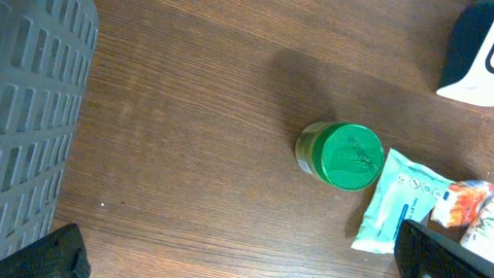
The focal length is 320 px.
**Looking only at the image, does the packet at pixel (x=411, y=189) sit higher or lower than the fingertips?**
Higher.

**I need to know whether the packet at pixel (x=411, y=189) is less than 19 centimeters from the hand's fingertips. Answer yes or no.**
No.

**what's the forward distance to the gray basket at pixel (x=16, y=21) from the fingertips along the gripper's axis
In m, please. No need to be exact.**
0.10 meters.

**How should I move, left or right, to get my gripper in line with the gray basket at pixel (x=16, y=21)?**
Left.

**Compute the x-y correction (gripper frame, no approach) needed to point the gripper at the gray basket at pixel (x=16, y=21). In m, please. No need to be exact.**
0.12 meters to the left, 0.05 meters up.

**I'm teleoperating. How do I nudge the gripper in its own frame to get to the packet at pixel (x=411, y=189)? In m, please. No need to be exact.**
0.20 meters to the right, 0.16 meters down, 0.24 meters forward.

